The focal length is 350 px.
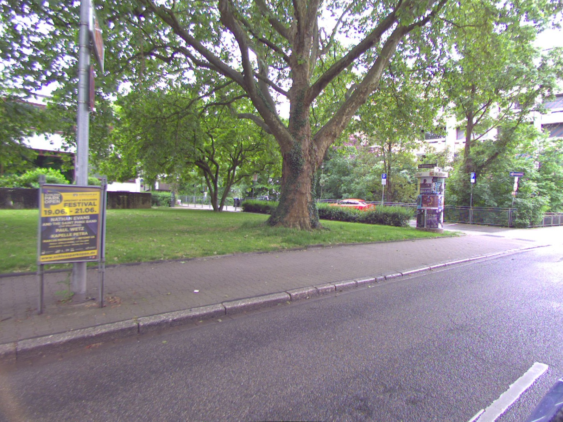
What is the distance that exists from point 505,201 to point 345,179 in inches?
553

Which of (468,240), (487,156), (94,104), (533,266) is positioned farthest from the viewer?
(487,156)

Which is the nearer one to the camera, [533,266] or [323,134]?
[533,266]

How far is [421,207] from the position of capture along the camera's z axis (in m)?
16.5

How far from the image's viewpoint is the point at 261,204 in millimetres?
28922

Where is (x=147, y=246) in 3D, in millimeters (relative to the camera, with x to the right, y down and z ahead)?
(-3161, 799, 8307)

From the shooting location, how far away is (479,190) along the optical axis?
77.7ft

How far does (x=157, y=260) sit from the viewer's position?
23.9 ft

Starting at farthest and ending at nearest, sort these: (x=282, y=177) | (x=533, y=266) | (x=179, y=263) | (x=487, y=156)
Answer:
1. (x=487, y=156)
2. (x=282, y=177)
3. (x=533, y=266)
4. (x=179, y=263)

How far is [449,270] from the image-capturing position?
27.1ft

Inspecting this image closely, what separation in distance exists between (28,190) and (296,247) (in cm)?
1990

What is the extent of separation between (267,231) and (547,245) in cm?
1172

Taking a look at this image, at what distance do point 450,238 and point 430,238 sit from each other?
1058 millimetres

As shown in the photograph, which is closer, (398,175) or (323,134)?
(323,134)

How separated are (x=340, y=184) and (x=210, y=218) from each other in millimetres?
20825

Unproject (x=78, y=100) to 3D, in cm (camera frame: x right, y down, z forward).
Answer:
(-265, -139, 460)

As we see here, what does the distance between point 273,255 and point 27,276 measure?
484cm

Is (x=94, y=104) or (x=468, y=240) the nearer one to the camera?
(x=94, y=104)

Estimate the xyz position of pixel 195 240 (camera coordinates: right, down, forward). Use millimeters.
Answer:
(-2316, 760, 9515)

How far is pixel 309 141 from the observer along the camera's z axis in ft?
41.0

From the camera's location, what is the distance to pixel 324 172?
122 feet

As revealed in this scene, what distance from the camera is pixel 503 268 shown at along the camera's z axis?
855 cm

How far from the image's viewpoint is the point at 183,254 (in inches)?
311
